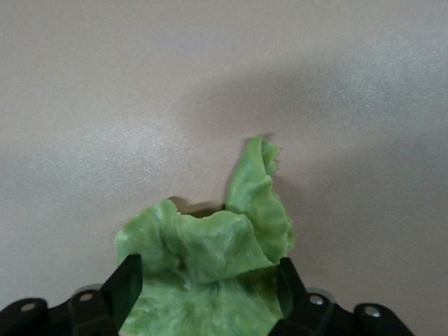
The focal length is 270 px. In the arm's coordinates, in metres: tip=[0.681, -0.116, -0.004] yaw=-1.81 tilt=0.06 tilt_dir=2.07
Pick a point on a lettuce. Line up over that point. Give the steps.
Lettuce: at (204, 260)
Spot straight below the gripper: (209, 273)
Gap right in the picture ~ 0.000 m
Gap up in the picture ~ 0.018 m
Picture right, in the arm's axes = (cos(yaw), sin(yaw)) = (cos(-1.81), sin(-1.81)) = (-0.237, -0.972)
Picture up, in the arm's axes = (-sin(yaw), cos(yaw)) = (0.972, -0.237)
Move = gap right * picture right + gap up * picture up = 0.000 * (-0.237, -0.972) + 0.018 * (0.972, -0.237) = (0.017, -0.004) m
Target = tip + move = (0.681, -0.116) + (0.017, -0.004) = (0.698, -0.120) m
Length of the move = sqrt(0.017**2 + (-0.004)**2) = 0.017 m
Lined up already (within 0.02 m)? 0.017 < 0.02, so yes
